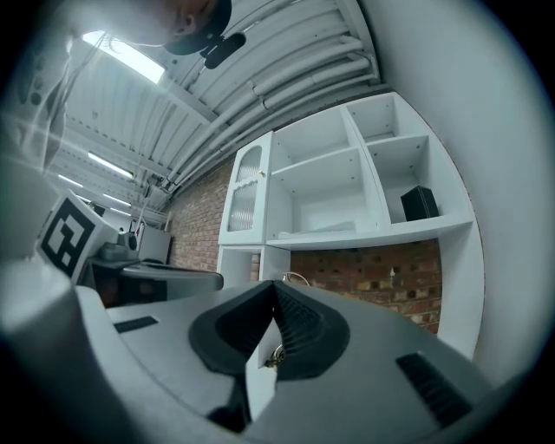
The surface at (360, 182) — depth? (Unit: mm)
Maybe 536 millimetres.
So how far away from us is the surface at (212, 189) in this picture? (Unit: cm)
I'd estimate 159.0 centimetres.
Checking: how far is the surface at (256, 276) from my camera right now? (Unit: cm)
Roughly 80.5 centimetres.
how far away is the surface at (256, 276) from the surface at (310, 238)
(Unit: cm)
I get 56.9 centimetres.
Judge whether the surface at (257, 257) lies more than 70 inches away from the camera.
No
